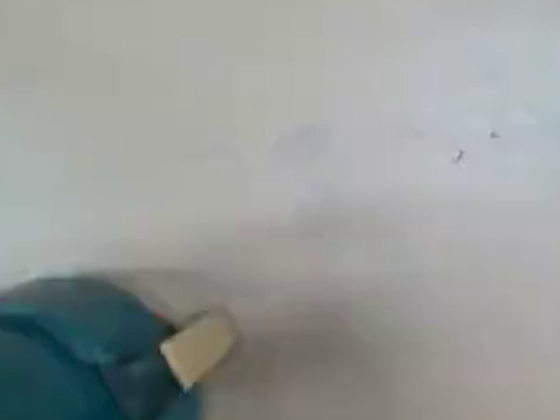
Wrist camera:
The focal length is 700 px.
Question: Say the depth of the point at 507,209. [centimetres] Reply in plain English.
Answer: That's 56.4cm.

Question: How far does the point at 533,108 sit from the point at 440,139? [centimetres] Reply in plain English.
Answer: Somewhere around 8.1cm.

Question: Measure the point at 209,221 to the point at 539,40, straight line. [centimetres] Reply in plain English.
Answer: Close to 31.1cm.

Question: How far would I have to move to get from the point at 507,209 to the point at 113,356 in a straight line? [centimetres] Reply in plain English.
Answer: Close to 32.8cm.

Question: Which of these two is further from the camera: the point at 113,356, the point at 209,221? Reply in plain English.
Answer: The point at 209,221 is farther.

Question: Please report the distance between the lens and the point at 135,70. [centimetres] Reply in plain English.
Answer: Its depth is about 60.4cm.

